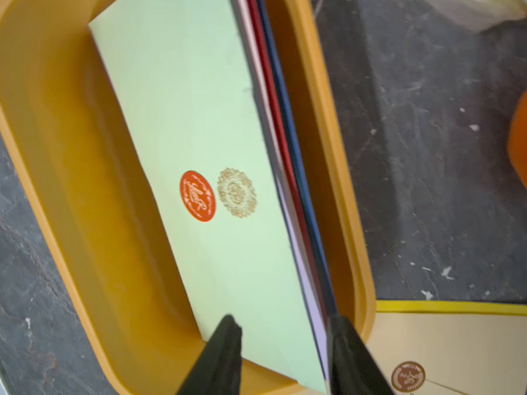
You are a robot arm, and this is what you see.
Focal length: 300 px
Input: How far must the arm move sideways so the gripper is aligned with the yellow envelope at 457,309? In centimetres, please. Count left as positive.
Output: -14.0
Input: Ignoring left-right and up-down, how far ahead of the fingers along the gripper's axis is the yellow envelope at 457,309? In centimetres, please.
Output: 11.0
